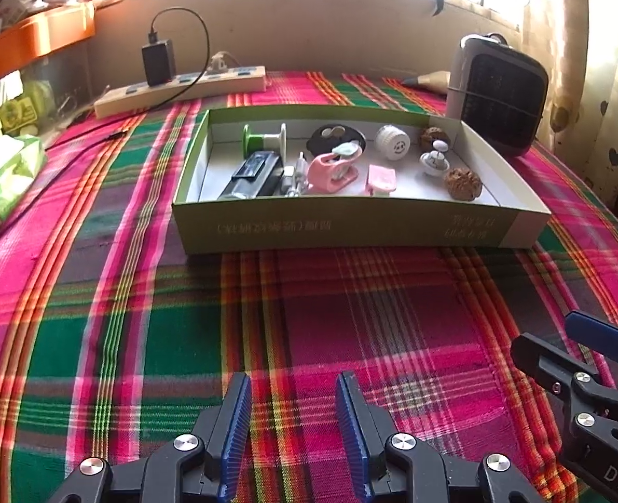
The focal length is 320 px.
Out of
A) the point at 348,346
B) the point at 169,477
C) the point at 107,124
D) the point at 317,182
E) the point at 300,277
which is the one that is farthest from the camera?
the point at 107,124

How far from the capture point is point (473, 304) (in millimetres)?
159

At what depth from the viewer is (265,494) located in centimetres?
9.0

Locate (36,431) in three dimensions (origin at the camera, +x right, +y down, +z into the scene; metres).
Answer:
(-0.128, 0.078, 0.090)

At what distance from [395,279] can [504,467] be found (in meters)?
0.12

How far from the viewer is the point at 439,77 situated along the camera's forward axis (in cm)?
47.1

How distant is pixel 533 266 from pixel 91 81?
2.422ft

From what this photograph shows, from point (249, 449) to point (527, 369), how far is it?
0.427 feet

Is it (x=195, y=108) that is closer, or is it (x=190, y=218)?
(x=190, y=218)

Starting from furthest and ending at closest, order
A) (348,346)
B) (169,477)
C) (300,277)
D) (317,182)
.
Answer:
(317,182)
(300,277)
(348,346)
(169,477)

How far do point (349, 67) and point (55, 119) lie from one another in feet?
1.81

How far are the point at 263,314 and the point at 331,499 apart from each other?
0.09 meters

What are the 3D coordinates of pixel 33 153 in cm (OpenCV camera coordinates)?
(-28.6, -12.0, 23.6)

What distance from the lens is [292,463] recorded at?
0.325ft

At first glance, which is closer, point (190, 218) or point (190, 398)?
point (190, 398)

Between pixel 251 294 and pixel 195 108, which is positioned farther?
pixel 195 108

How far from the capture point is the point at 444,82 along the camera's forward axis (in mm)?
463

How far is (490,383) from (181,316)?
154mm

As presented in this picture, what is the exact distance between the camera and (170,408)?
0.11 metres

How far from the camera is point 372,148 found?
27.3 centimetres

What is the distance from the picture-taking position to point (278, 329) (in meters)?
0.14

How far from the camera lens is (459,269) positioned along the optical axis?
6.96 inches

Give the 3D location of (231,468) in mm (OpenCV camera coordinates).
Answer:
(-20, 56, 68)
